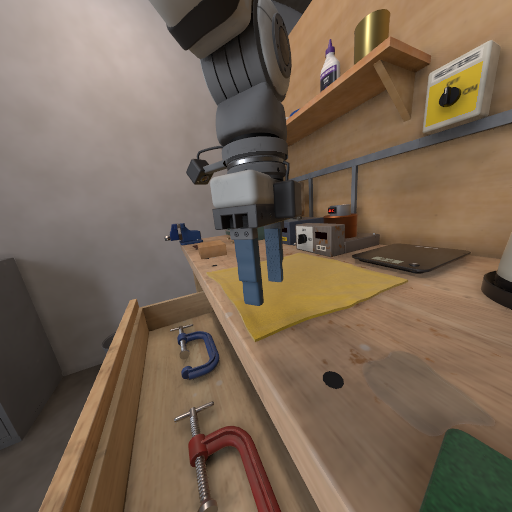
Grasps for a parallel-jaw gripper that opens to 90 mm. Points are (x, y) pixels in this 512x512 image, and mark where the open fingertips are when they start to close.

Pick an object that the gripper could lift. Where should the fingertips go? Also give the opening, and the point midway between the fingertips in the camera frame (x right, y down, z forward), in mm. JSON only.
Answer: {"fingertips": [[178, 361], [217, 345]], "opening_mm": 90, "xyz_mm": [-135, 230, 438]}

